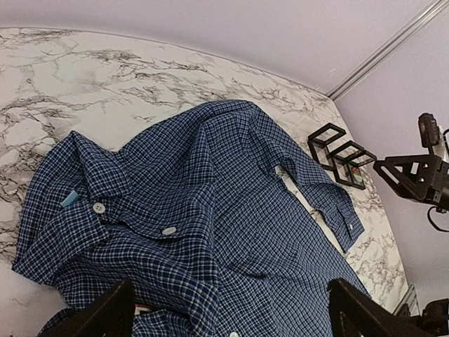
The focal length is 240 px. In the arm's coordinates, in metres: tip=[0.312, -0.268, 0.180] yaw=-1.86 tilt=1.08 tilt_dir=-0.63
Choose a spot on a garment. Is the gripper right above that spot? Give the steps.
Garment: pixel (206, 243)
Where the gripper would land: (191, 297)
Error right in the image ~ 0.019 m
Error up in the image ~ 0.041 m
Image right, in the arm's axes = (cos(yaw), sin(yaw)) = (cos(-1.86), sin(-1.86)) = (-0.285, -0.958)
Image up, in the arm's axes = (-sin(yaw), cos(yaw)) = (0.958, -0.285)
Move = error right * image right + error up * image up = 0.019 * (-0.285, -0.958) + 0.041 * (0.958, -0.285) = (0.034, -0.030) m
Goal = tip + move = (0.312, -0.268) + (0.034, -0.030) = (0.346, -0.298) m
Distance to move = sqrt(0.034**2 + (-0.030)**2) = 0.045 m
Lined up (within 0.02 m)? 0.045 >= 0.02, so no
